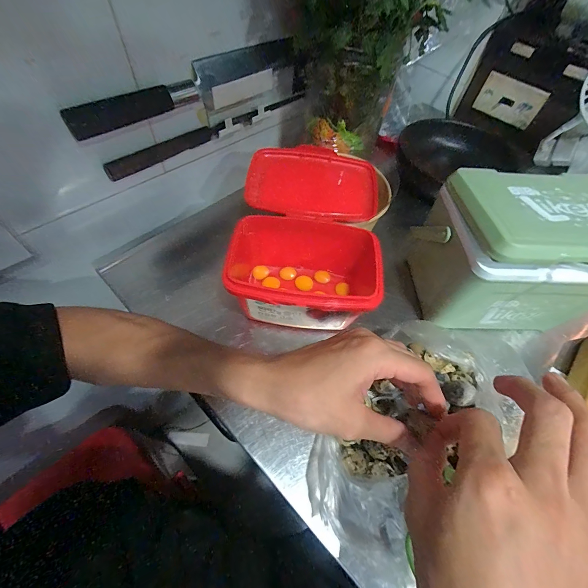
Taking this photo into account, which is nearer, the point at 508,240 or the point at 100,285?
the point at 508,240

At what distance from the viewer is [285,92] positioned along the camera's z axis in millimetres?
444

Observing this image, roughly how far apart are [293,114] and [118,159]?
0.978ft

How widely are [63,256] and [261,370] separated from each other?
32.6 centimetres

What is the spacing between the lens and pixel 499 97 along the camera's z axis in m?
0.61

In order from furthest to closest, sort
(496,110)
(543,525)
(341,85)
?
(496,110), (341,85), (543,525)

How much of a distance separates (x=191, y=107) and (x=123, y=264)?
244mm

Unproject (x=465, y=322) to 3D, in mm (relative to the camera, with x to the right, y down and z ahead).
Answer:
(203, 34, 350)

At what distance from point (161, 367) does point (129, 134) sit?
0.860ft

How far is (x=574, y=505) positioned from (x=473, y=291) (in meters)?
0.19

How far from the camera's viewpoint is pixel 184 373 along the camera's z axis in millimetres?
264

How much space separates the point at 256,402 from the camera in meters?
0.23

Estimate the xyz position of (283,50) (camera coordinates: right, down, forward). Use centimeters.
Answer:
(-1.4, -32.3, 39.2)

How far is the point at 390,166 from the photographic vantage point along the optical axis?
0.55m

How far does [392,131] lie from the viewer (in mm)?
520

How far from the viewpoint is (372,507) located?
0.860ft

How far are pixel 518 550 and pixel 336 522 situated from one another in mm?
170

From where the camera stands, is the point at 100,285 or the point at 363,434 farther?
the point at 100,285

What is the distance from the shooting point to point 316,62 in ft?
1.43

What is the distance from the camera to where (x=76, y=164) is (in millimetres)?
323

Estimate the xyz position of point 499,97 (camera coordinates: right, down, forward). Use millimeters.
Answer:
(421, -403, 606)

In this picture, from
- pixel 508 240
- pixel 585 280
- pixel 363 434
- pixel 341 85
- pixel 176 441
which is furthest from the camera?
pixel 176 441

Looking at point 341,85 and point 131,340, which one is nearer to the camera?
point 131,340
